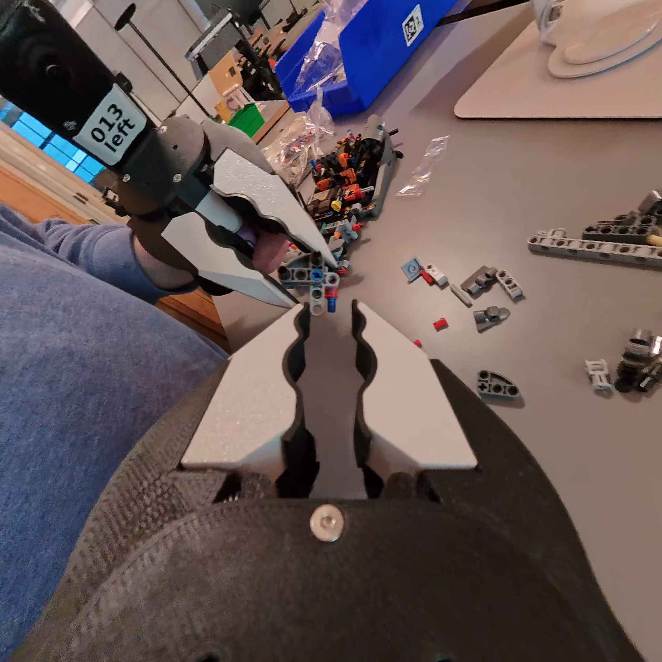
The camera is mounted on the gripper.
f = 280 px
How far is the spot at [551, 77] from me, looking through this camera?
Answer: 269 millimeters.
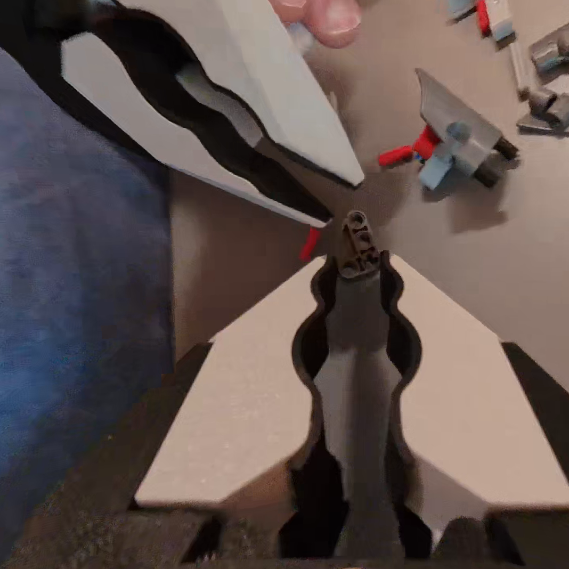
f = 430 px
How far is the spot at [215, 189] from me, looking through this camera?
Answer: 272 millimeters.
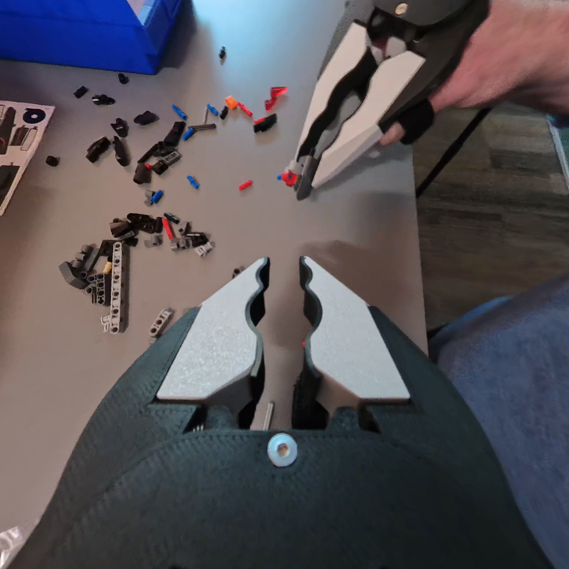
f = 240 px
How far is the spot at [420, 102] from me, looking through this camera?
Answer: 168 millimeters.
